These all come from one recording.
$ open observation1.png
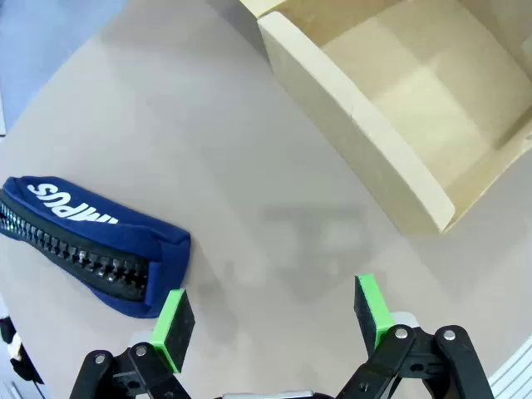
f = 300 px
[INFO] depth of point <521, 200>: 21.6 cm.
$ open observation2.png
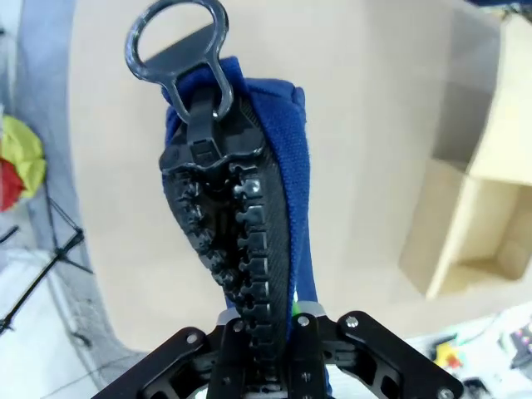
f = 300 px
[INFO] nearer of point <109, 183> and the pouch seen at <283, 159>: The pouch seen at <283, 159>.
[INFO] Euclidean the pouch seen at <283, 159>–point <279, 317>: 5.2 cm.
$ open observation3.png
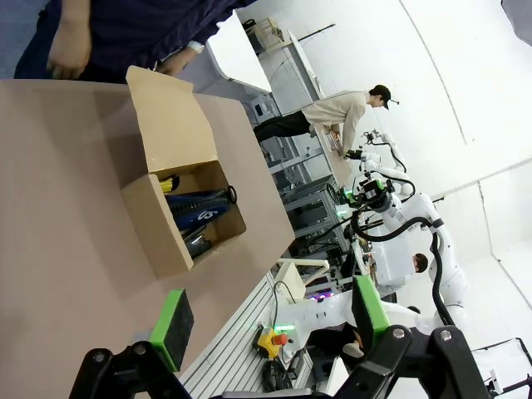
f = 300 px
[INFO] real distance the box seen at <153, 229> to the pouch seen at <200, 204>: 10.2 cm.
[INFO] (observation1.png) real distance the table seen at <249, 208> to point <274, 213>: 2.2 cm.
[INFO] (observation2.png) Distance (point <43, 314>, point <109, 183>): 152.7 cm.
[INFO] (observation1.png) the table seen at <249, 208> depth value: 25.5 cm.
